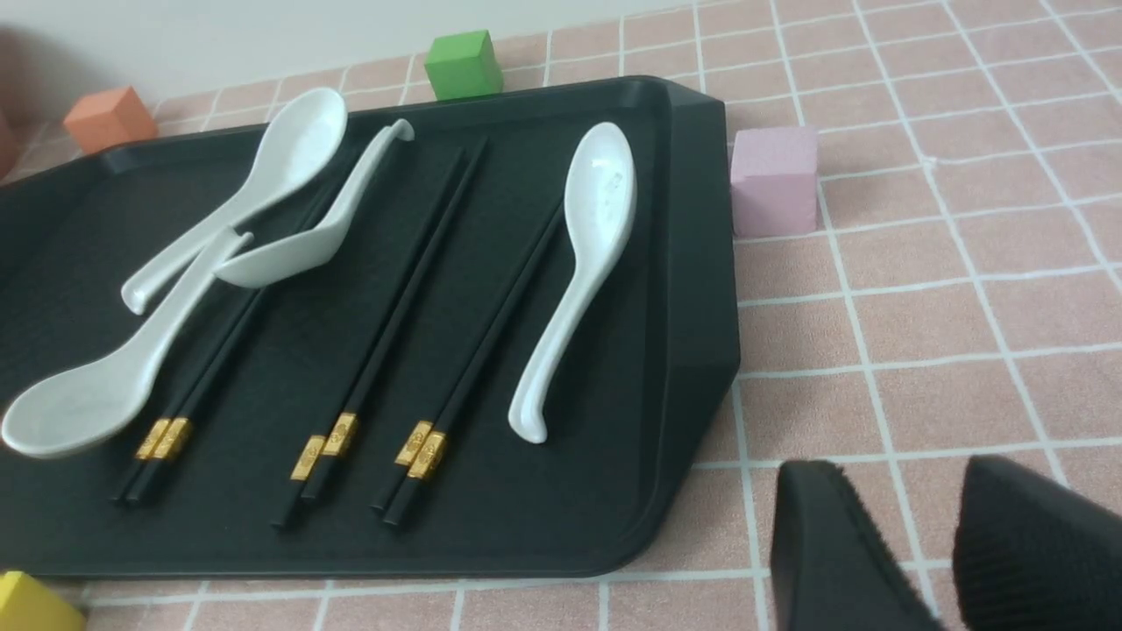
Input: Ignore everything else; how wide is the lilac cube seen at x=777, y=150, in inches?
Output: Approximately 1.4 inches
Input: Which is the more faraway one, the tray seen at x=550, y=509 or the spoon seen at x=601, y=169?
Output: The spoon
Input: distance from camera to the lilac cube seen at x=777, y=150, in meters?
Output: Approximately 0.365 meters
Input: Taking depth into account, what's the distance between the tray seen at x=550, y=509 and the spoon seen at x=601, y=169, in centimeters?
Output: Approximately 17.6 centimeters
